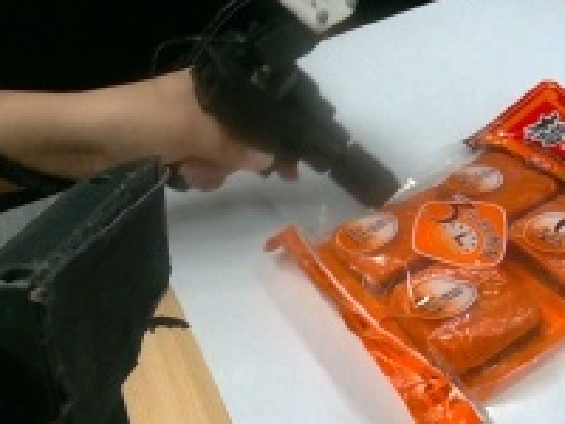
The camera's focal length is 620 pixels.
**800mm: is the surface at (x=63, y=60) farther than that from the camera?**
Yes.

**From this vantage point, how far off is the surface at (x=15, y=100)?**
Roughly 376mm.

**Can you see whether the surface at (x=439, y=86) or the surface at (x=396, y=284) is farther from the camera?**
The surface at (x=439, y=86).

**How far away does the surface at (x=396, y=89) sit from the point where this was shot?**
Roughly 541mm.

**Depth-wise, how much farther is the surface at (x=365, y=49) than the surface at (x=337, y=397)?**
Roughly 331mm.

